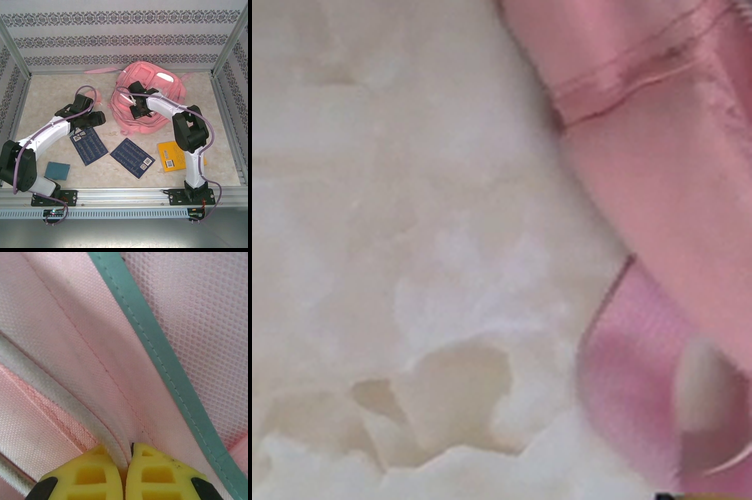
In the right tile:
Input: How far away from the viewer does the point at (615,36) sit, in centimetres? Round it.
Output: ~20 centimetres
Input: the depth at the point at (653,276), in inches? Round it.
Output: ~9 inches
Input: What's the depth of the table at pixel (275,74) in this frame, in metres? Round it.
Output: ~0.20 metres
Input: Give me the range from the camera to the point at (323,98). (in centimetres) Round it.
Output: ~20 centimetres
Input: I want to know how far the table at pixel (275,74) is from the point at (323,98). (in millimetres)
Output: ~12 millimetres
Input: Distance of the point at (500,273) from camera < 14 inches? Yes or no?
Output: yes
